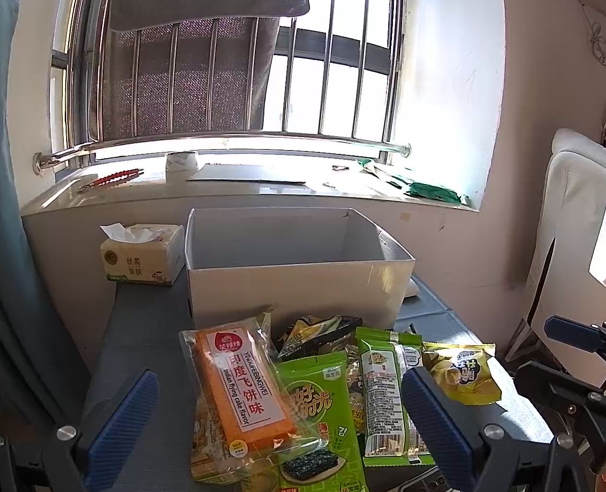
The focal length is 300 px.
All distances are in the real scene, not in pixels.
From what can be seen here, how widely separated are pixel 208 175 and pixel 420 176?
2.251 feet

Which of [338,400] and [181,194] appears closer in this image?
[338,400]

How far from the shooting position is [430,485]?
0.191 meters

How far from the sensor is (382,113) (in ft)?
3.471

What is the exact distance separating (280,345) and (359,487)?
0.612 ft

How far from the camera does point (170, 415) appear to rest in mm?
246

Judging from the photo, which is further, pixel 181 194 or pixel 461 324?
pixel 181 194

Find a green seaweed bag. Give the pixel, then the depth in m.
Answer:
(319, 436), 0.193 m

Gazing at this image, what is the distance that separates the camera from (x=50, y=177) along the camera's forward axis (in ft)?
2.021

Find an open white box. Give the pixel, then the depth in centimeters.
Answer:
(297, 268), 32.5 centimeters

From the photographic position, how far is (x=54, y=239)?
0.468 m

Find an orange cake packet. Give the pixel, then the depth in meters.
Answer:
[242, 388], 0.215 meters

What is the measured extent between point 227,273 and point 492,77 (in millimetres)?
879

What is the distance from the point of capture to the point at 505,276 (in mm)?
923

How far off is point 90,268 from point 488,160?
1.045m

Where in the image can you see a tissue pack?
[144, 261]

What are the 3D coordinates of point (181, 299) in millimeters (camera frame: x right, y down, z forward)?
(-192, 81, 431)

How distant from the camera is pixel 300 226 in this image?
0.527 m

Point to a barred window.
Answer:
[249, 76]

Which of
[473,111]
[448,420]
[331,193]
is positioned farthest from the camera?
[473,111]

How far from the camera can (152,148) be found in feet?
3.031

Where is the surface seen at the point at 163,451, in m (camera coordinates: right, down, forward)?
(-0.132, 0.193, 0.208)
